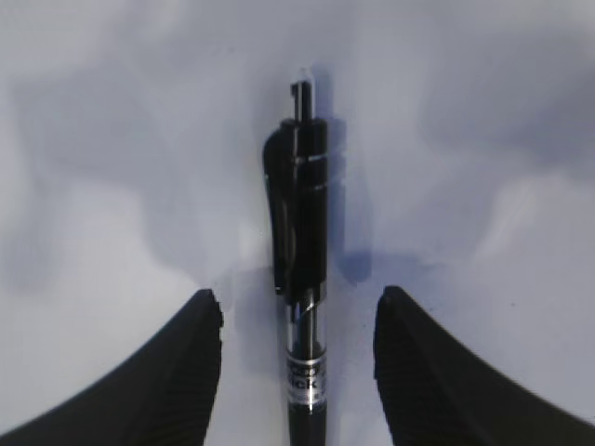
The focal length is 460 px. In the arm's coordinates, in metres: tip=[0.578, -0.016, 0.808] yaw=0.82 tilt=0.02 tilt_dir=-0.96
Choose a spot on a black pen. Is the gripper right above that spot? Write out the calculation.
Black pen: at (302, 279)
Going straight down, the gripper lands at: (294, 300)
Offset right in the image ≈ 0.002 m
Offset up in the image ≈ 0.006 m
Image right, in the arm's axes = (cos(yaw), sin(yaw)) = (cos(0.82), sin(0.82)) = (0.682, 0.731)
Image up, in the arm's axes = (-sin(yaw), cos(yaw)) = (-0.731, 0.682)
Move = offset right × image right + offset up × image up = 0.002 × (0.682, 0.731) + 0.006 × (-0.731, 0.682) = (-0.003, 0.006) m
New position = tip + move = (0.578, -0.016) + (-0.003, 0.006) = (0.575, -0.010) m
Length of the move = √((-0.003)² + 0.006²) = 0.007 m
Lined up (within 0.02 m)? 0.007 < 0.02, so yes
